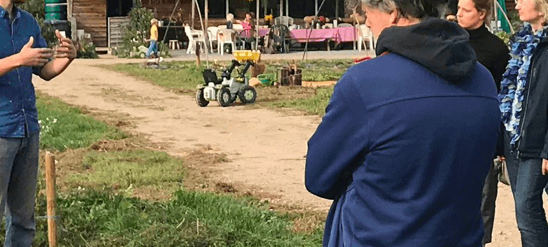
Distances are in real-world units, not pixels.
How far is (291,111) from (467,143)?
1286 centimetres

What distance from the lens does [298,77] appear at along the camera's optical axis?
1969 cm

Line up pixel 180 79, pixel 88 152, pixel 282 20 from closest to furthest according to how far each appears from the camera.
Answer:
pixel 88 152 → pixel 180 79 → pixel 282 20

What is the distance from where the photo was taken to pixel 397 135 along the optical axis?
2602mm

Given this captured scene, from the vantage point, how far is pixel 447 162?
2657 millimetres

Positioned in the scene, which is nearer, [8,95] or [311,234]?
[8,95]

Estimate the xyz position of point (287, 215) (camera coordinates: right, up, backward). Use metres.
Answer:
(0.11, -0.69, -7.76)

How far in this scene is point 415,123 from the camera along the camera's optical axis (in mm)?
2609

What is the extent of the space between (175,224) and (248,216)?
1.75 ft

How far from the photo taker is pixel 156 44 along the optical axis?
2895cm

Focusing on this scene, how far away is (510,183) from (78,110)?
10.9m

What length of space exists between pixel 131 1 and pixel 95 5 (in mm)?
1226

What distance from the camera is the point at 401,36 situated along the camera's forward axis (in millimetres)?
2642

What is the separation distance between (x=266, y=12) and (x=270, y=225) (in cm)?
2896

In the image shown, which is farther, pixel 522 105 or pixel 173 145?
pixel 173 145

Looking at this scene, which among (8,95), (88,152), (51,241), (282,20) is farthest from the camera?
(282,20)

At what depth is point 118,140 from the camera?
41.1 feet

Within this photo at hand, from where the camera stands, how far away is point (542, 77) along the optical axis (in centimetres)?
521

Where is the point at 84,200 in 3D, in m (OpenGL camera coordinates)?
(-1.39, -0.57, -7.86)

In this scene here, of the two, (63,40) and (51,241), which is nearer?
(63,40)

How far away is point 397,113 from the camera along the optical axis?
260cm

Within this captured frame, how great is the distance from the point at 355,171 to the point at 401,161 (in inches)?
5.2

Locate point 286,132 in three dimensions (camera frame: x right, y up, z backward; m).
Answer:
(0.16, -0.12, -13.09)
